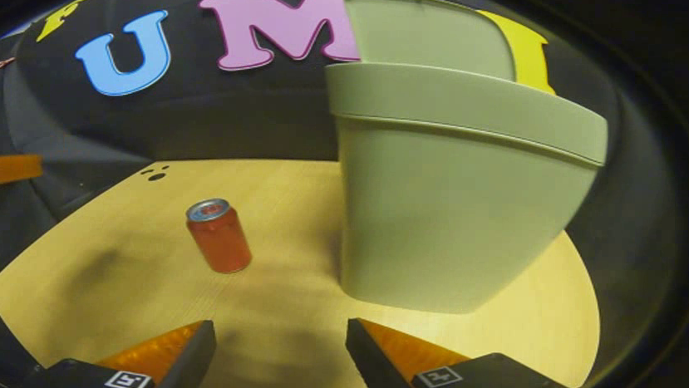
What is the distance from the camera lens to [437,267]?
0.748 feet

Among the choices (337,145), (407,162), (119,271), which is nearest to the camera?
(407,162)

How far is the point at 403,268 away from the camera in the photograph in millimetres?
240

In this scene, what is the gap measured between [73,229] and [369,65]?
80.6 cm

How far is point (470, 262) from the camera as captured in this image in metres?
0.214

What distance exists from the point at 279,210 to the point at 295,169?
203 millimetres

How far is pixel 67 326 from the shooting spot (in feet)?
0.582

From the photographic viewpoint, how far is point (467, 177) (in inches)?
6.44

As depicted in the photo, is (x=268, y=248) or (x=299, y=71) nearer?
(x=268, y=248)

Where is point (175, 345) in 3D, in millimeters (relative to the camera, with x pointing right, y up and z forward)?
(-76, -81, 85)

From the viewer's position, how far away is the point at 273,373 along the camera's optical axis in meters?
0.202

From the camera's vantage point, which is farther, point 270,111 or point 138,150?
point 138,150

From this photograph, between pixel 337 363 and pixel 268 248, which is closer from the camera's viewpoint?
pixel 337 363

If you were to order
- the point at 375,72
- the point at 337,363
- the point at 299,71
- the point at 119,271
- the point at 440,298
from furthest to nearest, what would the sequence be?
the point at 299,71, the point at 119,271, the point at 440,298, the point at 337,363, the point at 375,72

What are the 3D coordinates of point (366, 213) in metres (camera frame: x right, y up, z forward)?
(0.018, -0.017, 0.208)

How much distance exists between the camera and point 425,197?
183 mm

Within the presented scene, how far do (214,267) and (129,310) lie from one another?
15.6cm

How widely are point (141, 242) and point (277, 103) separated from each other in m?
0.450

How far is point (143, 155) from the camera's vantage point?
2.355 ft

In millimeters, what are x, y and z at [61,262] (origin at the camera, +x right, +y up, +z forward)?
(-616, -147, 304)

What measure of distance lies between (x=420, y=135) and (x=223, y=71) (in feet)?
1.706

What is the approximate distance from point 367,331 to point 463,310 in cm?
21.0

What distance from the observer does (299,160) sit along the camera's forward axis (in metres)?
0.704
